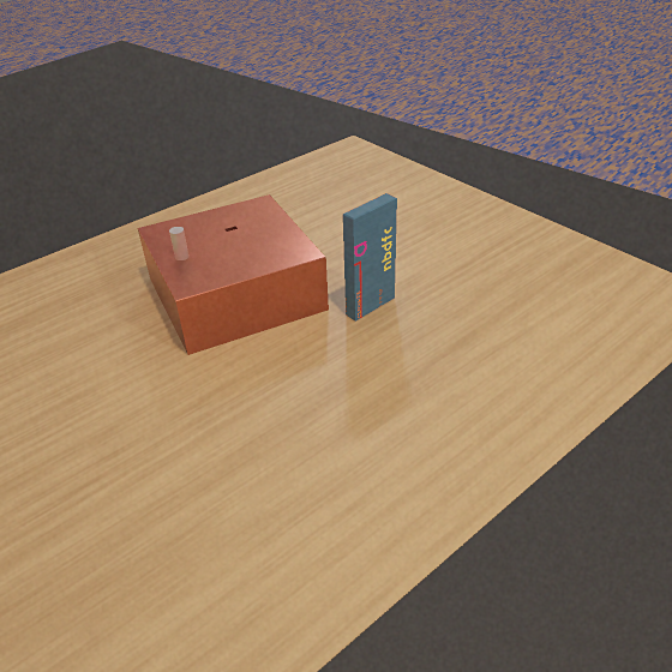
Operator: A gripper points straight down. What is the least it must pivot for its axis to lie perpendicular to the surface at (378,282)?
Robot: 90°.
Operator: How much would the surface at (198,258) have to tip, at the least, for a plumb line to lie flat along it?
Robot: 90°.
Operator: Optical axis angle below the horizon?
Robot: 39°.
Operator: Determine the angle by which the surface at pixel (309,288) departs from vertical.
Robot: 0°.
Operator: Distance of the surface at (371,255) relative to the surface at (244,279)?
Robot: 9.1 centimeters.
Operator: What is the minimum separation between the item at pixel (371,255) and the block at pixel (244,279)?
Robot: 1.5 centimeters.
